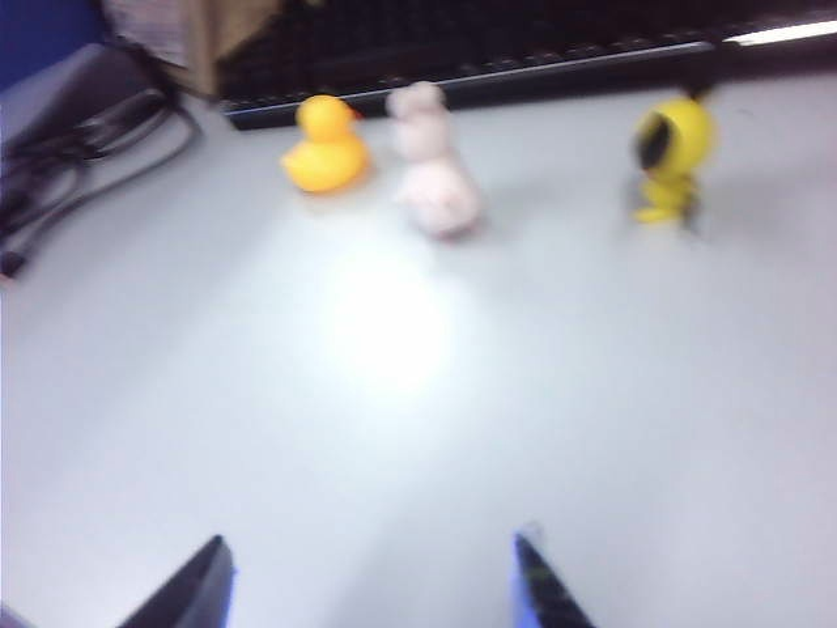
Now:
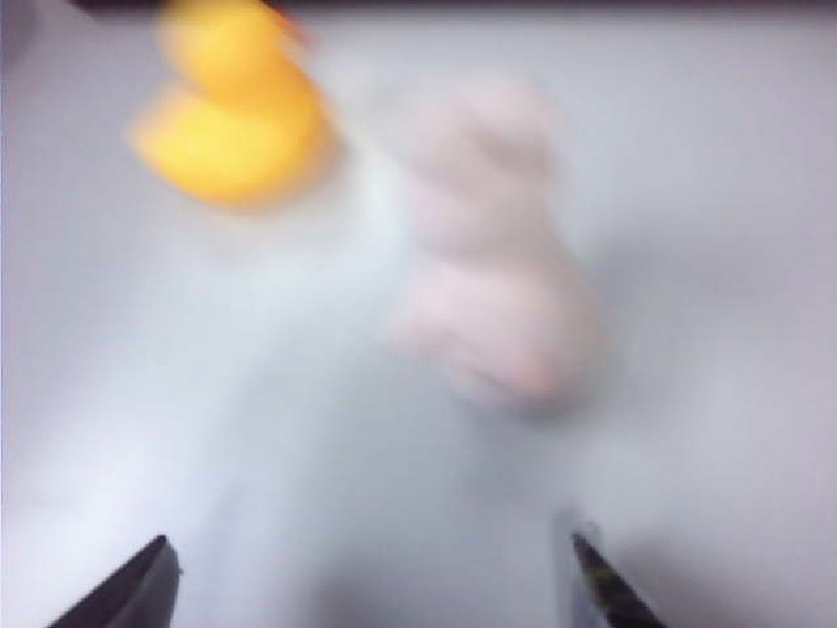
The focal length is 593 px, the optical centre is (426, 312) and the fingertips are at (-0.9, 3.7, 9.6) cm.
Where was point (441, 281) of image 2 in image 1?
[416, 172]
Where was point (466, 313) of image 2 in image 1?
[426, 182]
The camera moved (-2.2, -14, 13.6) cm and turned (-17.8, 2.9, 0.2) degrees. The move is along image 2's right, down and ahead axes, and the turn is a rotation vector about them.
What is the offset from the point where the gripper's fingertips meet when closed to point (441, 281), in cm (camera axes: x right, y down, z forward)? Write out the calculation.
Same point in image 1: (416, 172)
Lens distortion: small
Corrected for the turn = (416, 172) rotated by (17.8, -2.9, -0.2) degrees = (381, -46)
Disparity in y = -46 - 281 = -327 px
Pixels from centre = -46 - 312 = -358 px
Depth = (focal length · move down - pixels from centre · move ahead) / disparity = (593 · (-14) - (-358) · 13.6) / (-327) = (-8302 - (-4868.8)) / (-327) = -3433.2 / (-327) = 10.5 cm
Right of the camera = (x - centre x) · depth / focal length = (441 - 426) · 10.5 / 593 = 0.3 cm
Down from the camera = (y - centre y) · depth / focal length = (281 - 312) · 10.5 / 593 = -0.5 cm
From the fingertips = (right, down, depth) - fingertips = (0.3, -0.5, 10.5) - (-0.9, 3.7, 9.6) = (1.2, -4.2, 0.9) cm
Between the fingers? no
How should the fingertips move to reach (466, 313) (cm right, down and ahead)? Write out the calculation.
Same point in image 1: (426, 182)
Lens distortion: small
Corrected for the turn = (426, 182) rotated by (17.8, -2.9, -0.2) degrees = (393, -33)
Disparity in y = -33 - 313 = -346 px
Pixels from centre = -33 - 312 = -345 px
Depth = (focal length · move down - pixels from centre · move ahead) / disparity = (593 · (-14) - (-345) · 13.6) / (-346) = (-8302 - (-4692)) / (-346) = -3610 / (-346) = 10.4 cm
Right of the camera = (x - centre x) · depth / focal length = (466 - 426) · 10.4 / 593 = 0.7 cm
Down from the camera = (y - centre y) · depth / focal length = (313 - 312) · 10.4 / 593 = 0.0 cm
From the fingertips = (right, down, depth) - fingertips = (0.7, 0.0, 10.4) - (-0.9, 3.7, 9.6) = (1.6, -3.7, 0.8) cm
Between the fingers? no
